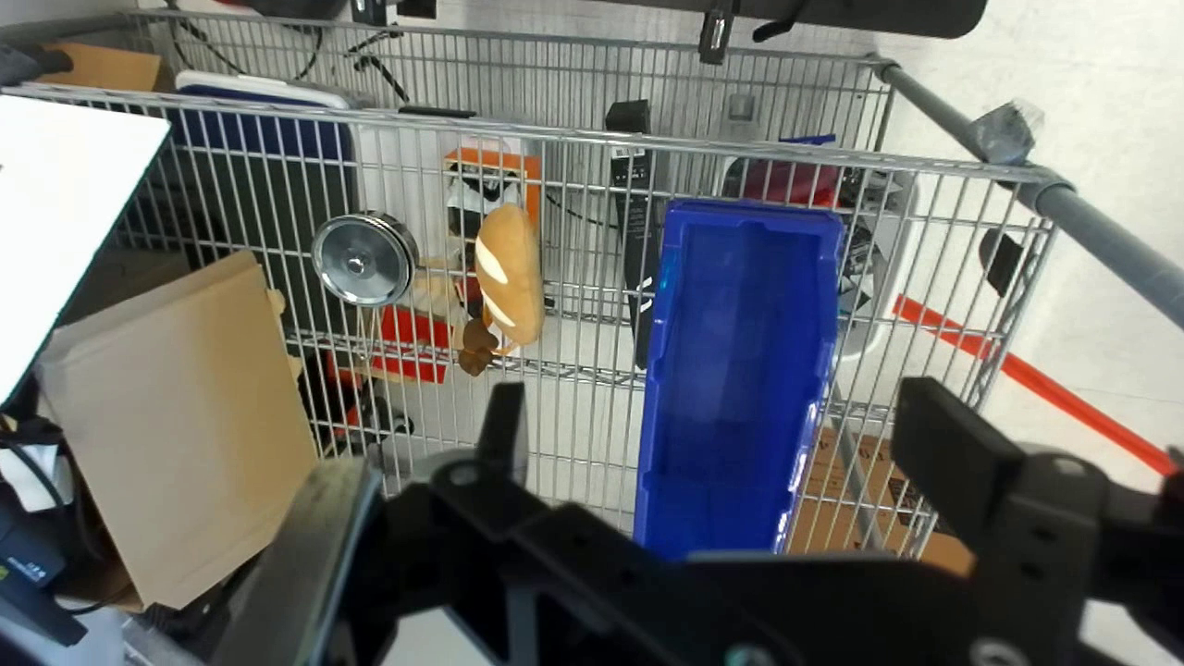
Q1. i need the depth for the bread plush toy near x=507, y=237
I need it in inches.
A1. 23.6 inches

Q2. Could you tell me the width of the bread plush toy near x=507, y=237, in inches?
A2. 2.3 inches

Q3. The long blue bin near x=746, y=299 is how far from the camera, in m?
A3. 0.626 meters

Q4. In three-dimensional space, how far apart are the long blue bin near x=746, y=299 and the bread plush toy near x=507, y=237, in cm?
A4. 22.5 centimeters

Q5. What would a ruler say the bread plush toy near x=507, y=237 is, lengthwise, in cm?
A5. 12.8 centimeters

